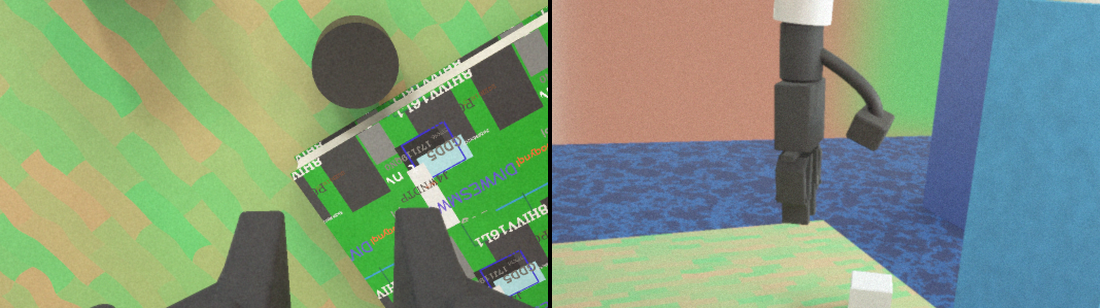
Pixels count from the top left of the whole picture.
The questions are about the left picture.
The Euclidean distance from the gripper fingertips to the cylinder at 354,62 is 0.117 m.
